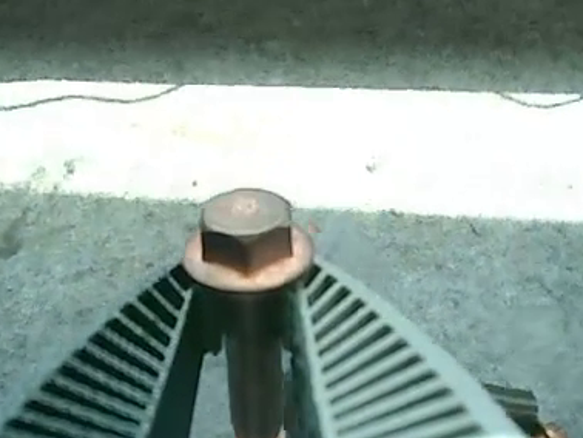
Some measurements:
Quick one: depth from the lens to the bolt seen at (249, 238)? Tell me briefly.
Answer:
Somewhere near 10.6 centimeters.
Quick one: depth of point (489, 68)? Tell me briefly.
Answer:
Somewhere near 43.0 centimeters.
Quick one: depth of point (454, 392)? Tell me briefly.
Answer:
Somewhere near 8.8 centimeters.
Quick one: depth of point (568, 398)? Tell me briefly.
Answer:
Somewhere near 32.2 centimeters.
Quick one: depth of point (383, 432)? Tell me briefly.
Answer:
Somewhere near 8.4 centimeters.
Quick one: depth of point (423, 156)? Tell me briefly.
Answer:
Somewhere near 38.7 centimeters.
